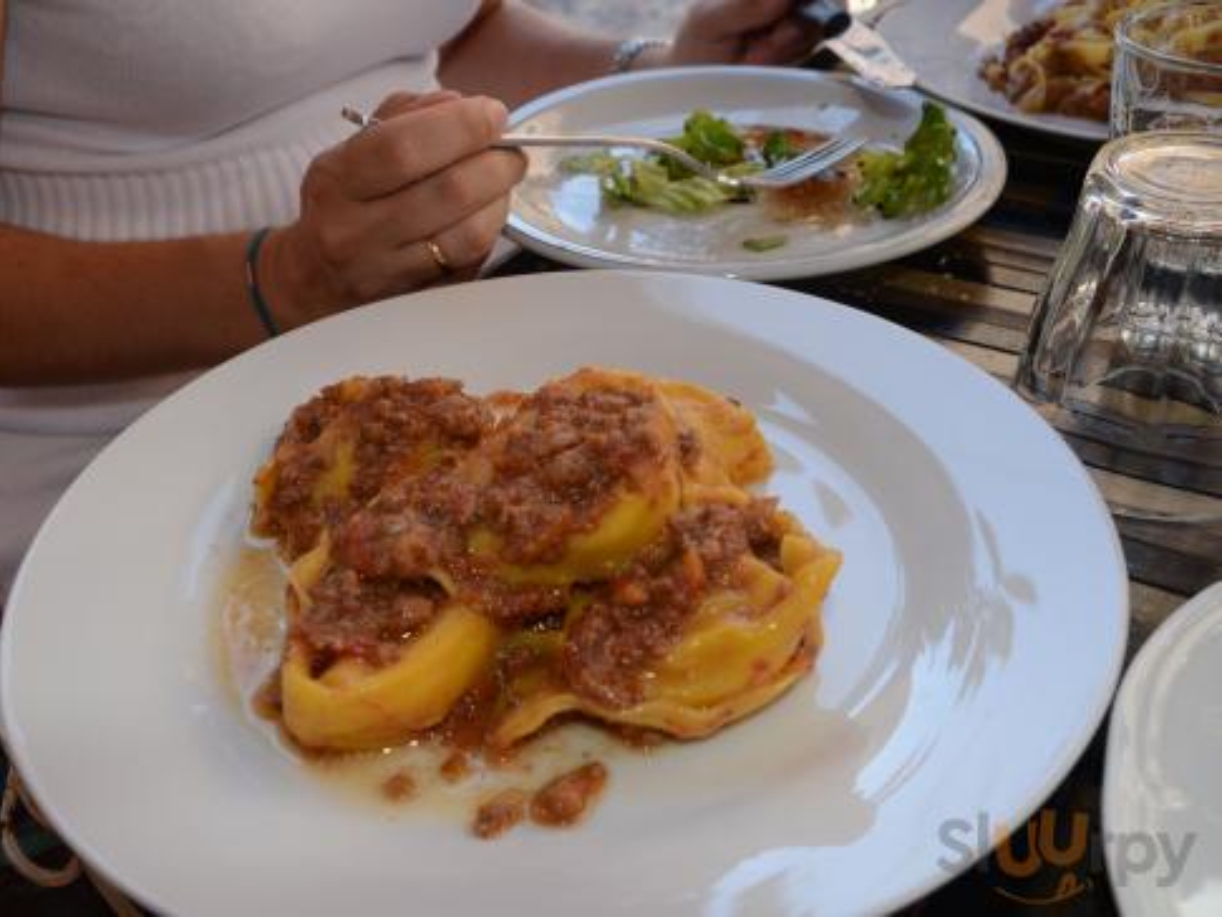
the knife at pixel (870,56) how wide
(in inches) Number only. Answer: 0.8
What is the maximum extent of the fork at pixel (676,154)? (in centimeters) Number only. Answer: 21.5
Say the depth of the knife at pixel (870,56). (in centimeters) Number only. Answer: 87.0
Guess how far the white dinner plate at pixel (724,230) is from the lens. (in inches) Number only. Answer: 30.8
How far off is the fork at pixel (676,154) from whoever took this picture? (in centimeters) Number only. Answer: 79.6
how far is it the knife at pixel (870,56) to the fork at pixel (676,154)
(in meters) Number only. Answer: 0.132
